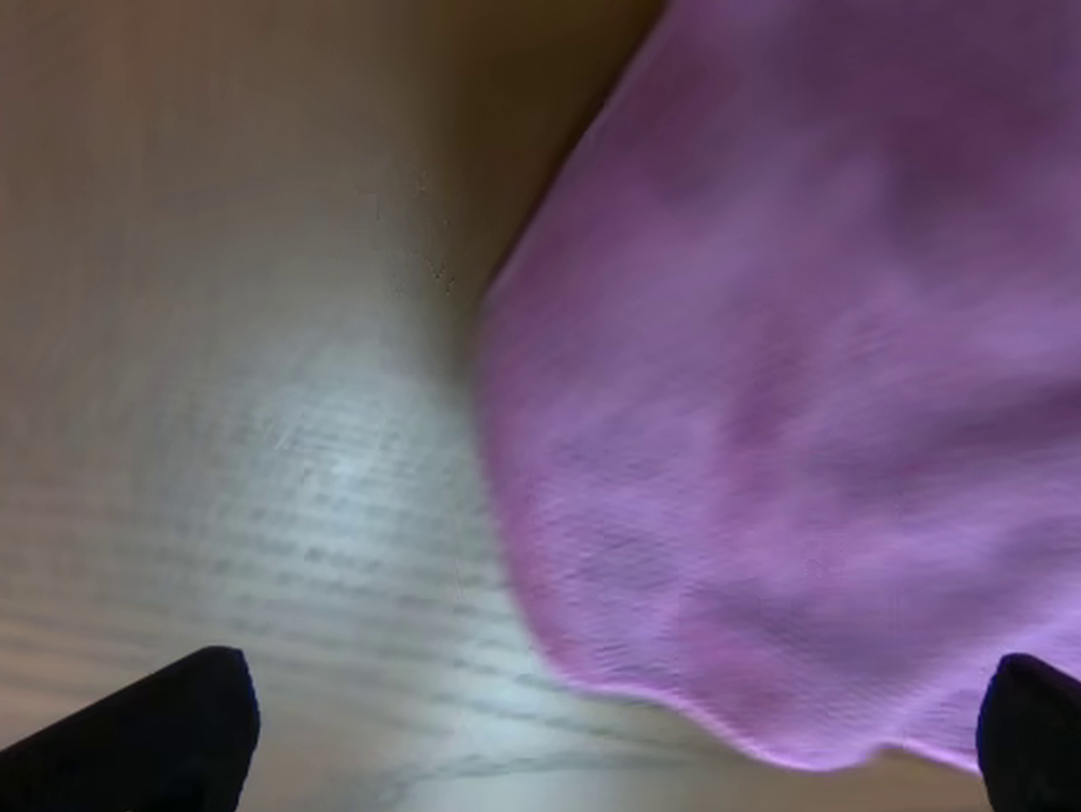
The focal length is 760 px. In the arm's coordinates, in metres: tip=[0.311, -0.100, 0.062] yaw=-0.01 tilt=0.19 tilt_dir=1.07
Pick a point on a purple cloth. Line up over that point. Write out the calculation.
Purple cloth: at (918, 375)
Going straight down, the gripper lands at: (576, 487)
Offset right in the picture ≈ 0.071 m
Offset up in the picture ≈ 0.025 m
Picture right, in the arm's axes = (cos(yaw), sin(yaw)) = (cos(-0.01), sin(-0.01)) = (1.000, -0.010)
Picture up, in the arm's axes = (-sin(yaw), cos(yaw)) = (0.010, 1.000)
Move = offset right × picture right + offset up × picture up = 0.071 × (1.000, -0.010) + 0.025 × (0.010, 1.000) = (0.071, 0.024) m
Goal = tip + move = (0.311, -0.100) + (0.071, 0.024) = (0.382, -0.076) m
Length of the move = √(0.071² + 0.024²) = 0.075 m
Lined up before moving (within 0.02 m)? 0.075 ≥ 0.02, so no
